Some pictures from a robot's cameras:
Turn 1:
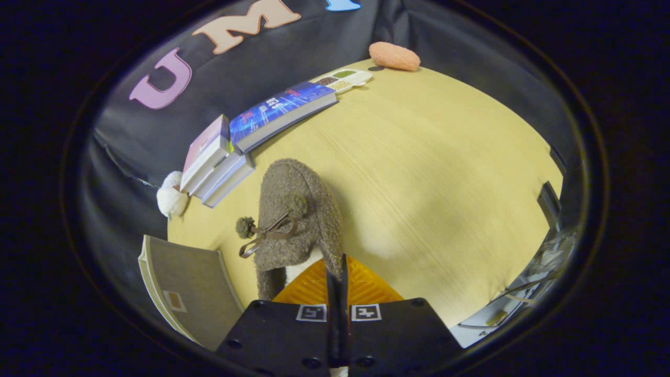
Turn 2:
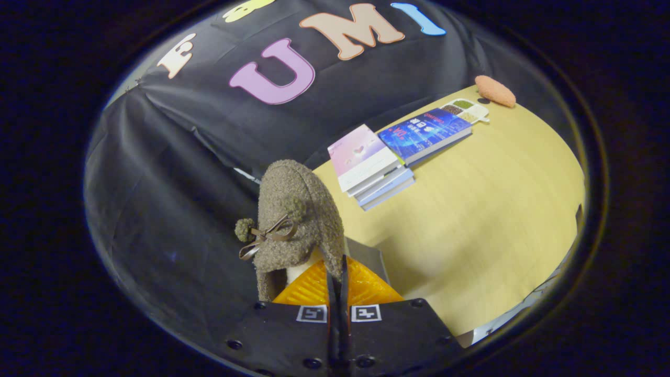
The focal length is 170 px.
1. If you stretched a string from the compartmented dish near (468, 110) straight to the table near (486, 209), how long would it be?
Straight-line distance, the compartmented dish near (468, 110) to the table near (486, 209): 432 millimeters.
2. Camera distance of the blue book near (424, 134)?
The camera is separated from the blue book near (424, 134) by 421 millimeters.
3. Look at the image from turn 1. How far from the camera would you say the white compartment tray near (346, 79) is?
The white compartment tray near (346, 79) sits 402 millimeters from the camera.
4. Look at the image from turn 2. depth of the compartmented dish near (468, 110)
The picture puts the compartmented dish near (468, 110) at a depth of 412 millimeters.
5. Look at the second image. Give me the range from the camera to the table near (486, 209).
Measured from the camera, the table near (486, 209) is 278 millimeters away.
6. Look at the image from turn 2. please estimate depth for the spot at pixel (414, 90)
The spot at pixel (414, 90) sits 600 millimeters from the camera.
